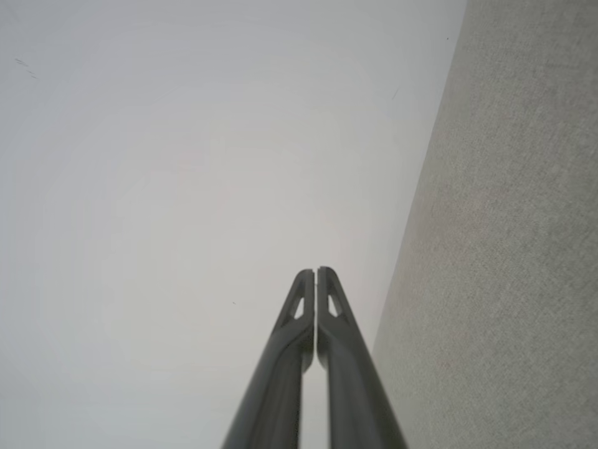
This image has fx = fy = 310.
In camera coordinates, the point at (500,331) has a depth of 0.210 meters.
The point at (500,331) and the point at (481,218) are 0.086 meters apart.
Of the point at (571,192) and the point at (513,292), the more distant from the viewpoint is the point at (513,292).
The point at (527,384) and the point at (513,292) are 0.057 meters apart.
